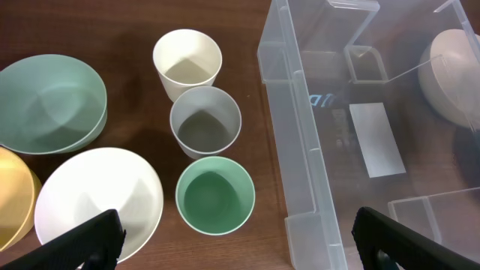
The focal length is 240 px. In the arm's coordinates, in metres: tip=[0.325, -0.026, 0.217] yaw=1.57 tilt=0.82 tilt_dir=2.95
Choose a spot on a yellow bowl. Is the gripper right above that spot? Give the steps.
Yellow bowl: at (20, 184)
Where the gripper would land: (204, 222)
Error right in the picture ~ -0.208 m
Error up in the picture ~ 0.038 m
Picture right, in the arm's axes = (cos(yaw), sin(yaw)) = (cos(1.57), sin(1.57)) = (0.001, 1.000)
Picture up, in the arm's axes = (-sin(yaw), cos(yaw)) = (-1.000, 0.001)
Move = error right * picture right + error up * picture up = -0.208 * (0.001, 1.000) + 0.038 * (-1.000, 0.001) = (-0.038, -0.208) m
Target = tip + move = (0.325, -0.026) + (-0.038, -0.208) = (0.287, -0.234) m
Length of the move = sqrt((-0.038)**2 + (-0.208)**2) = 0.211 m
Lined up (within 0.02 m)? 0.211 >= 0.02, so no
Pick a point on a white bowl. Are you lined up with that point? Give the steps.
White bowl: at (106, 180)
Where the gripper would land: (204, 222)
Error right in the picture ~ -0.119 m
Error up in the picture ~ 0.046 m
Picture right, in the arm's axes = (cos(yaw), sin(yaw)) = (cos(1.57), sin(1.57)) = (0.001, 1.000)
Picture up, in the arm's axes = (-sin(yaw), cos(yaw)) = (-1.000, 0.001)
Move = error right * picture right + error up * picture up = -0.119 * (0.001, 1.000) + 0.046 * (-1.000, 0.001) = (-0.046, -0.119) m
Target = tip + move = (0.325, -0.026) + (-0.046, -0.119) = (0.279, -0.145) m
Length of the move = sqrt((-0.046)**2 + (-0.119)**2) = 0.128 m
Lined up (within 0.02 m)? 0.128 >= 0.02, so no
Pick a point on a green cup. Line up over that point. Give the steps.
Green cup: at (215, 188)
Where the gripper would land: (204, 222)
Error right in the picture ~ 0.013 m
Error up in the picture ~ 0.041 m
Picture right, in the arm's axes = (cos(yaw), sin(yaw)) = (cos(1.57), sin(1.57)) = (0.001, 1.000)
Picture up, in the arm's axes = (-sin(yaw), cos(yaw)) = (-1.000, 0.001)
Move = error right * picture right + error up * picture up = 0.013 * (0.001, 1.000) + 0.041 * (-1.000, 0.001) = (-0.041, 0.013) m
Target = tip + move = (0.325, -0.026) + (-0.041, 0.013) = (0.284, -0.013) m
Length of the move = sqrt((-0.041)**2 + 0.013**2) = 0.043 m
Lined up before moving (within 0.02 m)? 0.043 >= 0.02, so no
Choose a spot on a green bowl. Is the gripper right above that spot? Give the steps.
Green bowl: at (52, 86)
Where the gripper would land: (204, 222)
Error right in the picture ~ -0.203 m
Error up in the picture ~ 0.162 m
Picture right, in the arm's axes = (cos(yaw), sin(yaw)) = (cos(1.57), sin(1.57)) = (0.001, 1.000)
Picture up, in the arm's axes = (-sin(yaw), cos(yaw)) = (-1.000, 0.001)
Move = error right * picture right + error up * picture up = -0.203 * (0.001, 1.000) + 0.162 * (-1.000, 0.001) = (-0.162, -0.203) m
Target = tip + move = (0.325, -0.026) + (-0.162, -0.203) = (0.163, -0.229) m
Length of the move = sqrt((-0.162)**2 + (-0.203)**2) = 0.260 m
Lined up (within 0.02 m)? 0.260 >= 0.02, so no
